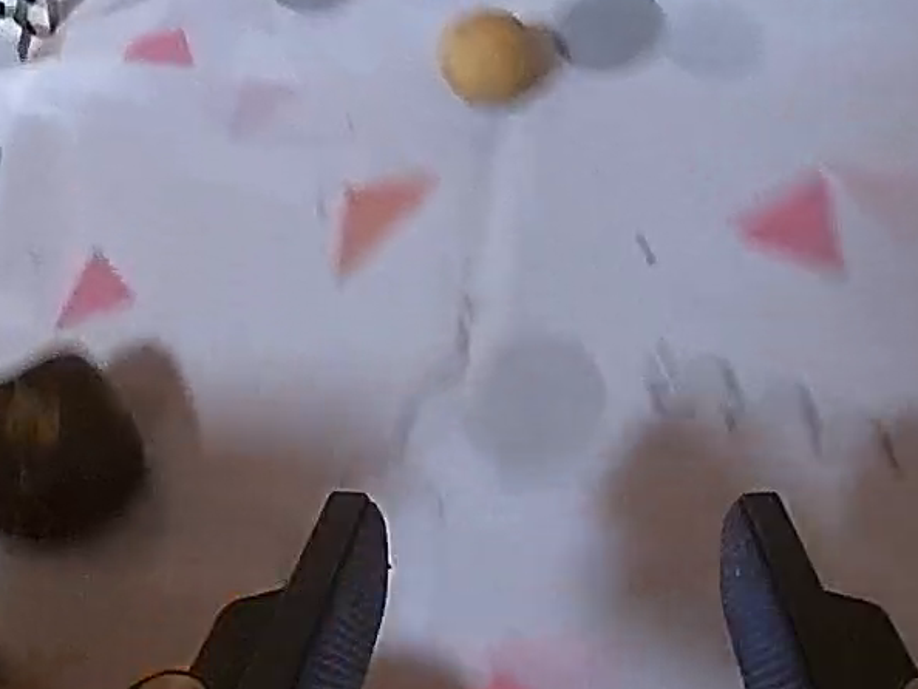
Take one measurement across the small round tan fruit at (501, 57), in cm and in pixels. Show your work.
Real size ≈ 2.9 cm
Endpoints: (439, 57), (549, 57)
Size in the image = 549 - 439 = 110 px
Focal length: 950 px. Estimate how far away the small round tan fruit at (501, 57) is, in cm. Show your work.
Distance = focal length × real size / size in the image = 950 × 2.9 / 110 = 25.0 cm
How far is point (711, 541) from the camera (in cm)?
16.8
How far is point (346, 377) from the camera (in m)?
0.208
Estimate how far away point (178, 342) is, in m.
0.224
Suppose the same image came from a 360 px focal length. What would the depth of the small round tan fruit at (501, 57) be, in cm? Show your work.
Distance = focal length × real size / size in the image = 360 × 2.9 / 110 = 9.5 cm
